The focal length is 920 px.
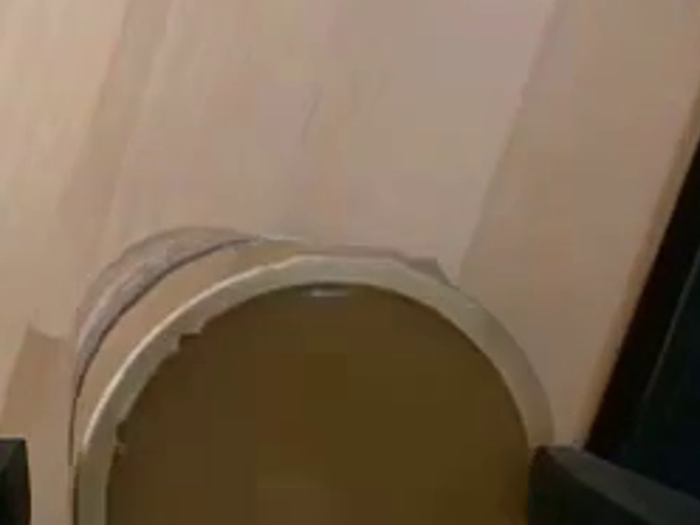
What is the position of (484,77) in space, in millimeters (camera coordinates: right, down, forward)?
(30, -43, 227)

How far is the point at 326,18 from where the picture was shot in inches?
8.43

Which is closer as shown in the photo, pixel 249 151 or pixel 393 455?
pixel 393 455

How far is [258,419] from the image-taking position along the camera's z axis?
0.103 m

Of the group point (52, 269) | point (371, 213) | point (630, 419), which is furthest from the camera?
point (630, 419)

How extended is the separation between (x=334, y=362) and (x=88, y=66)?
0.397 feet

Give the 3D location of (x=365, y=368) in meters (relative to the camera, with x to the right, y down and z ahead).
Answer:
(0.001, 0.012, 0.107)

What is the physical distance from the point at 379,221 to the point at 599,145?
58 mm

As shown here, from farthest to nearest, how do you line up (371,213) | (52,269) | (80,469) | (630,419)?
(630,419)
(371,213)
(52,269)
(80,469)

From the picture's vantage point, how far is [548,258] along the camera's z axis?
0.237 m

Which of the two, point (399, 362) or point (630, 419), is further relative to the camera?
point (630, 419)

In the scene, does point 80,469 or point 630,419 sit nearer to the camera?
point 80,469

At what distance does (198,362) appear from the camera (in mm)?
100

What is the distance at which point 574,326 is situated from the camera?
0.240m

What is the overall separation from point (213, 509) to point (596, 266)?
16.0cm

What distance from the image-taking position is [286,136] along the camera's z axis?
0.701 ft

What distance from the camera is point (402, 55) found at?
0.723 feet

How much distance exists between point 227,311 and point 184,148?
0.113m

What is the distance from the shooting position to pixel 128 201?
20.3 cm

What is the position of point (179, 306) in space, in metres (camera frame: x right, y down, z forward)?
(-0.019, 0.005, 0.100)

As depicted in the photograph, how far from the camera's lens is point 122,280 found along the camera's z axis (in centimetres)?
20.2

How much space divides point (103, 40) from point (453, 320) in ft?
0.406

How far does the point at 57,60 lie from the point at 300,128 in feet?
0.186
